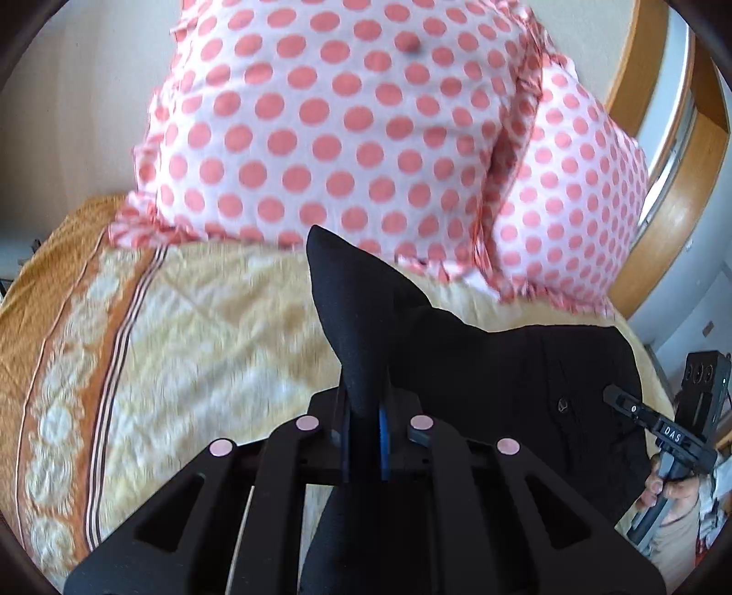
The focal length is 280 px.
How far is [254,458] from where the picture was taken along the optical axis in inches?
2.71

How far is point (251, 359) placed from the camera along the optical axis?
208 mm

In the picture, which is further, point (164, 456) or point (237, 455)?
point (164, 456)

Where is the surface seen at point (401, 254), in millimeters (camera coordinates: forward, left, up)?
(345, -46, 56)

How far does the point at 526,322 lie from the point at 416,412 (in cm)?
33.4

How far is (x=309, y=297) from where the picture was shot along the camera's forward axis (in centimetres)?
27.2

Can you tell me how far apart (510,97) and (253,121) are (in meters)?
0.33

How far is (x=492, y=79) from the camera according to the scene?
0.25 m

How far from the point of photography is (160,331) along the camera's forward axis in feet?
0.65

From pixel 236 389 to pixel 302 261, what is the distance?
0.16m

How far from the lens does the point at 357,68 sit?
8.48 inches

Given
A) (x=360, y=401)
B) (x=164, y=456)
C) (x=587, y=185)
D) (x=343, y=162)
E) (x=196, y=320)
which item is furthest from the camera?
(x=587, y=185)

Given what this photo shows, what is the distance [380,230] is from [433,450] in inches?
11.00

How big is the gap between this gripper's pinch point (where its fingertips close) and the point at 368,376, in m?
0.02

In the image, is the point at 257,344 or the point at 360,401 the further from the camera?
the point at 257,344

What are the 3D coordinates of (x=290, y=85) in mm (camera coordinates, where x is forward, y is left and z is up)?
(212, 74, 213)

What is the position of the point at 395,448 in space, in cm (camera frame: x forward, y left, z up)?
(7.5, -0.9, -4.4)

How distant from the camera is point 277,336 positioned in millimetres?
230

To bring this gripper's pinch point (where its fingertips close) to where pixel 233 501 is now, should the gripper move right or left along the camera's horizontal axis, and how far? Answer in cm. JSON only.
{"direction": "left", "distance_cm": 3.4}

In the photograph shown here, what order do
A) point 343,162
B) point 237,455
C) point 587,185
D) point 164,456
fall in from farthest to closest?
1. point 587,185
2. point 343,162
3. point 164,456
4. point 237,455

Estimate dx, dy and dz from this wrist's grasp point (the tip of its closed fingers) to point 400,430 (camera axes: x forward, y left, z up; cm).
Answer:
(-4.8, -1.2, -0.7)

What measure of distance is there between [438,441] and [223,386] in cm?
17.4

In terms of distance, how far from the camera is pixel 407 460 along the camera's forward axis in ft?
0.23

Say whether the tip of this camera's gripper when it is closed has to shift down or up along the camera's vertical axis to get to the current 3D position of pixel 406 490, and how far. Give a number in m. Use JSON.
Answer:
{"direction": "down", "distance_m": 0.040}

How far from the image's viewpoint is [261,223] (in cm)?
28.7

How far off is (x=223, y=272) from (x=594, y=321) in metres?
0.65

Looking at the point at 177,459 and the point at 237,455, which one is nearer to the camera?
the point at 237,455
